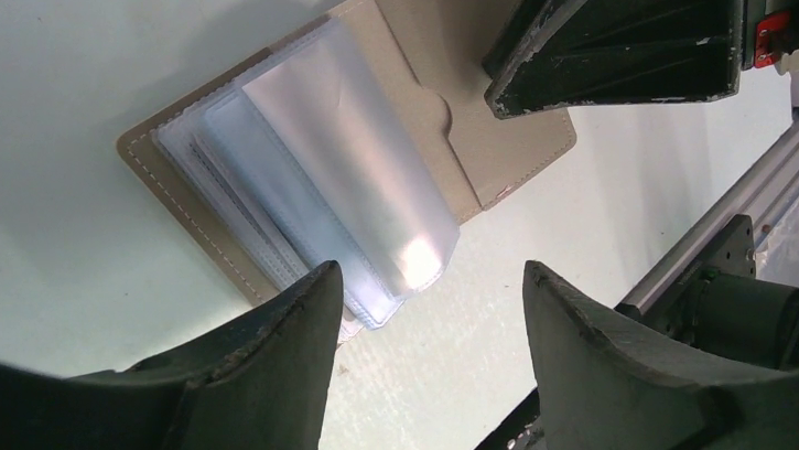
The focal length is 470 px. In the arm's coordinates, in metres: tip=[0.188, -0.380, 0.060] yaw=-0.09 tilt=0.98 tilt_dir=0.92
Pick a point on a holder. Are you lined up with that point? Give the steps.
Holder: at (430, 27)
Where the gripper would land, going straight down: (383, 258)
Offset right in the image: about 0.024 m
Offset up in the image: about 0.086 m
Image right, in the arm's axes = (cos(yaw), sin(yaw)) = (cos(-0.09), sin(-0.09)) = (0.996, -0.090)
Image up, in the arm's axes = (-sin(yaw), cos(yaw)) = (0.090, 0.996)
Move = offset right * image right + offset up * image up = 0.024 * (0.996, -0.090) + 0.086 * (0.090, 0.996) = (0.032, 0.083) m
Target = tip + move = (0.188, -0.380) + (0.032, 0.083) = (0.220, -0.297) m
Length of the move = sqrt(0.032^2 + 0.083^2) = 0.089 m
Lined up (within 0.02 m)? 0.089 >= 0.02, so no
